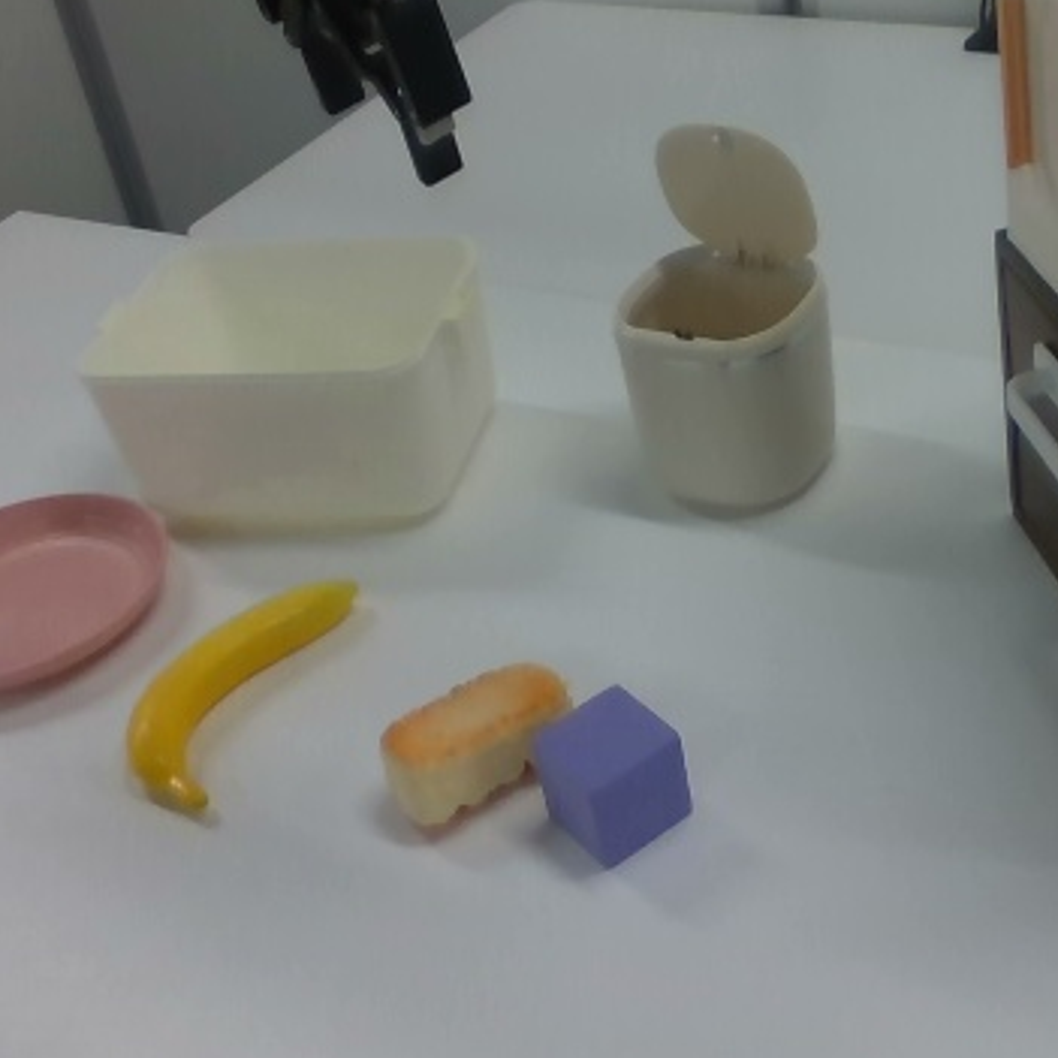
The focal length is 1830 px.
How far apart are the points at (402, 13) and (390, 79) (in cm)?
4.5
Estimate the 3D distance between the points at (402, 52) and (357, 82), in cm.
13.6
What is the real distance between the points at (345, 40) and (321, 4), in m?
0.019
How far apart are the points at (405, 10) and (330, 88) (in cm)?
13.9
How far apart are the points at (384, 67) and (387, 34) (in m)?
0.037
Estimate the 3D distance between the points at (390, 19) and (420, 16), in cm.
1.5
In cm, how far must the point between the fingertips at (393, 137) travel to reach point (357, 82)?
4.5
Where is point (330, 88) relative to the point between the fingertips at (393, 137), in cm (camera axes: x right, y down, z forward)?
-3.4, -2.6, 1.6
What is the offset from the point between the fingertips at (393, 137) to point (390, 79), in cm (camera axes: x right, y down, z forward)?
1.2, -1.5, -7.2
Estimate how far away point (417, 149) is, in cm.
84.1
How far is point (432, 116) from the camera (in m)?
0.807
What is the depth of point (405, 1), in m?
0.779
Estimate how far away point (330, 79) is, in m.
0.903
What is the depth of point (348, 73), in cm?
90.8
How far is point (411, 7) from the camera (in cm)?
78.2
